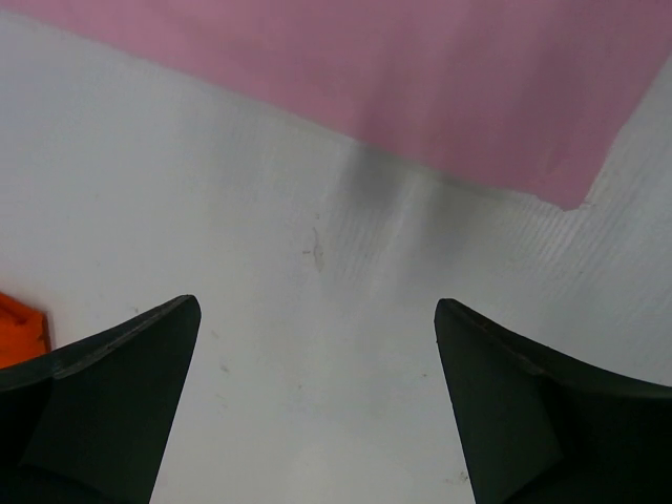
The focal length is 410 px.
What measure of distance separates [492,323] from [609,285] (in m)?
0.14

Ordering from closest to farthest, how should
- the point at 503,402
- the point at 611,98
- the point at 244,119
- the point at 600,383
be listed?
the point at 600,383 → the point at 503,402 → the point at 611,98 → the point at 244,119

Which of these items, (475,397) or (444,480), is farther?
(444,480)

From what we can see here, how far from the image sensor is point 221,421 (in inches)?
13.43

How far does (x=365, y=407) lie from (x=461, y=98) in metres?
0.21

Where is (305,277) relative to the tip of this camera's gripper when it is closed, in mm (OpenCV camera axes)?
(-12, -4, 117)

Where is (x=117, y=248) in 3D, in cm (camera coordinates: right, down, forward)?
(-16.3, -0.8, 30.9)

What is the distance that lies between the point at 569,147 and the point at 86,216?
32.1 cm

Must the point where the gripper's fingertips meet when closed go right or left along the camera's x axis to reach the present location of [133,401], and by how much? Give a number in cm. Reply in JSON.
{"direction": "left", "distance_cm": 4.4}

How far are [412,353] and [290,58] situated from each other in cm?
18.9

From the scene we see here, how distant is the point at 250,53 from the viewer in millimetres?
225

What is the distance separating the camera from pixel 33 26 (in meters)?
0.26

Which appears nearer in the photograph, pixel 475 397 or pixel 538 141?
pixel 475 397

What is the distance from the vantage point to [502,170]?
0.21 metres

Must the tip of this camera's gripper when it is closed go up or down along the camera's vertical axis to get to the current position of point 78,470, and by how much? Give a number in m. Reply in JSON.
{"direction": "down", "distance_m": 0.025}

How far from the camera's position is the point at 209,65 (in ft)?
0.77

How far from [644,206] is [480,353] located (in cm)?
15.1

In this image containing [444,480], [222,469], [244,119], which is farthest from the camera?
[222,469]

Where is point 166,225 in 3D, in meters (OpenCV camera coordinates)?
(-0.116, -0.023, 0.287)

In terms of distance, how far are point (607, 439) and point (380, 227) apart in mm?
185

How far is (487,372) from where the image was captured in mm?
103

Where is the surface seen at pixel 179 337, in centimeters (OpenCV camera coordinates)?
(-5.0, 2.6, 13.3)

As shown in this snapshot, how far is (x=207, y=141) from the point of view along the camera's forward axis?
0.837 ft

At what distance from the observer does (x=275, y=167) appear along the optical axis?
24.7 centimetres

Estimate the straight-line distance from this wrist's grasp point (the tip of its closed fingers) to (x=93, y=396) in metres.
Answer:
0.08

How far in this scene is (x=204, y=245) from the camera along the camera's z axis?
0.929 ft

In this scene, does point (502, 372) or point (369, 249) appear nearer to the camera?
point (502, 372)
